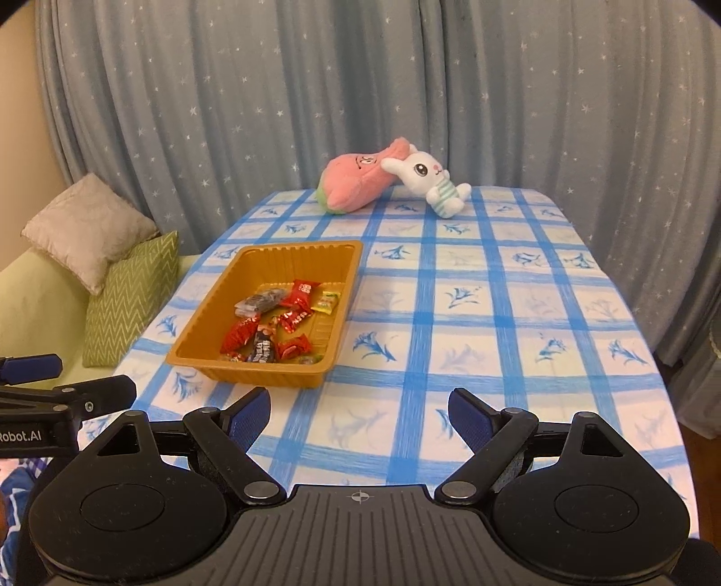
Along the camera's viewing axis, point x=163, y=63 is 729 mm out.
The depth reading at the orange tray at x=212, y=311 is 453 mm.
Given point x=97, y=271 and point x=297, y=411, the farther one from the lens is point x=97, y=271.
